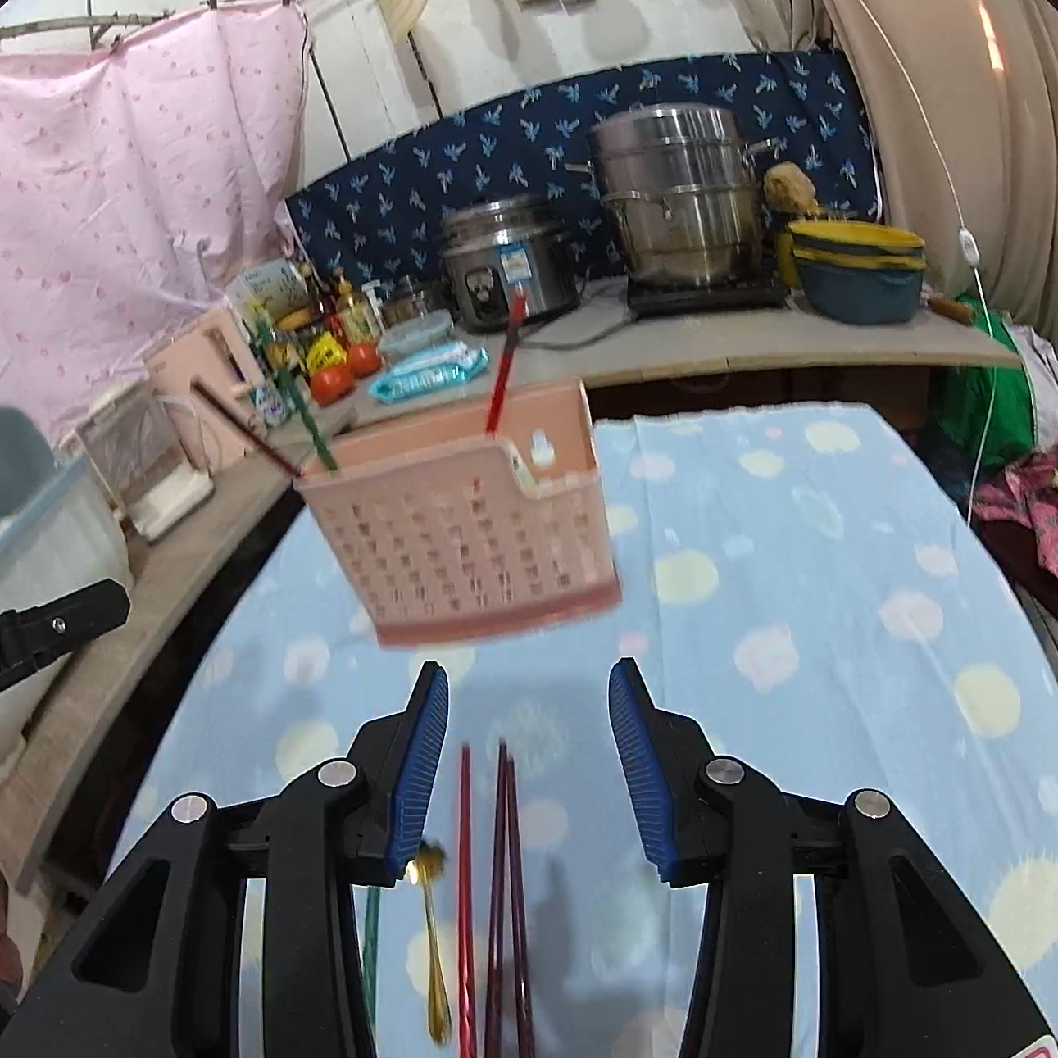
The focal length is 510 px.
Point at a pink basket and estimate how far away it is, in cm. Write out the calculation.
Location: (447, 549)
Endpoints: (335, 553), (601, 490)
Size in the image = √((601 − 335)² + (553 − 490)²) = 273 px
True size ≈ 17.8 cm
Distance from the camera = focal length × true size / size in the image = 510 × 17.8 / 273 = 33.3 cm
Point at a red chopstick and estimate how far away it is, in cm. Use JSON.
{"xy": [465, 774], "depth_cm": 27.8}
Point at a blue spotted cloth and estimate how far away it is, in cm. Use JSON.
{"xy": [811, 601], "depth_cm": 30.4}
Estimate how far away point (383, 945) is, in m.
0.202
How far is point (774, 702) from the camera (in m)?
0.258
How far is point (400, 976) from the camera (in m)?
0.186
